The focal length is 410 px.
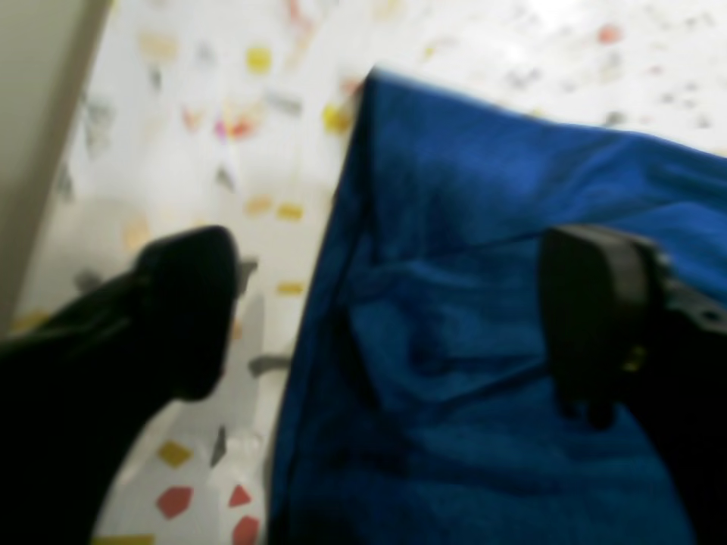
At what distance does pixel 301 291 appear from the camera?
0.507ft

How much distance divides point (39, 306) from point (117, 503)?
6.4 centimetres

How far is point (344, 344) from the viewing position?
0.13 m

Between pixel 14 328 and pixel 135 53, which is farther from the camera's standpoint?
pixel 135 53

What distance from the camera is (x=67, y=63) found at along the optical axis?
6.06 inches

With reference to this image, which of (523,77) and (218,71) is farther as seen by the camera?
(523,77)

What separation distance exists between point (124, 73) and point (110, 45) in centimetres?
1.0

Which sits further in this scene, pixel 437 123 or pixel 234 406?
pixel 437 123

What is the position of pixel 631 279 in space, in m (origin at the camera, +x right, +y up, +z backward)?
(0.047, -0.001, -0.068)

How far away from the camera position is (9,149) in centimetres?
14.7

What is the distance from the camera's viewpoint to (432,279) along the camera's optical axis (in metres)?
0.14

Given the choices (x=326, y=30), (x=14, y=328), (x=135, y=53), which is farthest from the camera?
(x=326, y=30)

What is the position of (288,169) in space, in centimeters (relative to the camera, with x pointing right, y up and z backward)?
(-2.9, 4.1, -16.5)

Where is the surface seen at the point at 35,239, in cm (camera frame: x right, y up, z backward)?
(-10.8, 1.1, -14.4)

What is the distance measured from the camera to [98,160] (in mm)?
142

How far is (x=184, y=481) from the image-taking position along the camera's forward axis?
0.14m

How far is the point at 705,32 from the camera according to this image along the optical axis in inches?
8.62

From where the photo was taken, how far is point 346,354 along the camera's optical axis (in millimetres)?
133

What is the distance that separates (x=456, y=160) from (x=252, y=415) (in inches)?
4.61

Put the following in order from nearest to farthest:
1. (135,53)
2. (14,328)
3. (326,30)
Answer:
(14,328) < (135,53) < (326,30)

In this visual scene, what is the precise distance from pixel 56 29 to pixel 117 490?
160mm

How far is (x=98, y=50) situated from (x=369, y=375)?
0.473ft

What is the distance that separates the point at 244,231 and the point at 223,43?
0.07 m
